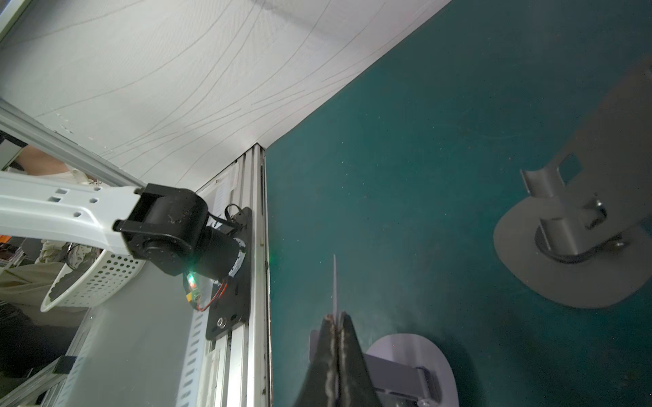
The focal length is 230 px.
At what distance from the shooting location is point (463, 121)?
11.22 inches

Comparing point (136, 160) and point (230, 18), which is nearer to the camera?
point (230, 18)

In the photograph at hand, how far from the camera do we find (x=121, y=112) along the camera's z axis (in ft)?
1.54

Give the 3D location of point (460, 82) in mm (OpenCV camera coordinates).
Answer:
(179, -153, 324)

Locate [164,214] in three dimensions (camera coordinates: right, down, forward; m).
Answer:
(-0.189, 0.017, 0.254)

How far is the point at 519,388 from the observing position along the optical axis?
14.9 cm

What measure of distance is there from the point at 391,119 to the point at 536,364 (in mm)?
307

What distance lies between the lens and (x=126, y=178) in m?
0.55

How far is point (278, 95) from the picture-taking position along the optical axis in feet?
1.67

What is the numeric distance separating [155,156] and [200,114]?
15.7 centimetres

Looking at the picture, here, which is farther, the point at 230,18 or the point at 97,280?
the point at 97,280

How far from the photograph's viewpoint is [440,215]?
9.37 inches

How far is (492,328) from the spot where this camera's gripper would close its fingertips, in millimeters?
146

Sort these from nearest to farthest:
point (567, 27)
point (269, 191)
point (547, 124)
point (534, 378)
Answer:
point (534, 378), point (547, 124), point (567, 27), point (269, 191)

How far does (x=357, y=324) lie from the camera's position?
0.23 meters

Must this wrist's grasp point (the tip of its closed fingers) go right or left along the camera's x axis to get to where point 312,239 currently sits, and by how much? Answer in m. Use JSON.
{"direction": "left", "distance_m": 0.029}

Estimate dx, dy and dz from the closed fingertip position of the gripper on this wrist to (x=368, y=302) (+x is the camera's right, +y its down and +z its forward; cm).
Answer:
(3.5, 4.7, 13.5)

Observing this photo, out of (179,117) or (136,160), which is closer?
(179,117)

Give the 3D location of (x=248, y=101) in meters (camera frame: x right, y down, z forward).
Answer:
(-0.190, -0.200, 0.506)

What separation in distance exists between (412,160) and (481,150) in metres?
0.07

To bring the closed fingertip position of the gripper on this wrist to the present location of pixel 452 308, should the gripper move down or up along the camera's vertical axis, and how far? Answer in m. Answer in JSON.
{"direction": "down", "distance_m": 0.035}

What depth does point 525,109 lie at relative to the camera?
0.820ft

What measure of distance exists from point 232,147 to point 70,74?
29.0cm

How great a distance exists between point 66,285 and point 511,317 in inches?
32.04

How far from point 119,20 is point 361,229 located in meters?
0.52

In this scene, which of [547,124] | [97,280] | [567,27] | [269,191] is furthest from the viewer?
[97,280]

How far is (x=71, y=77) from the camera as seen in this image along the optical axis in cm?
41.9
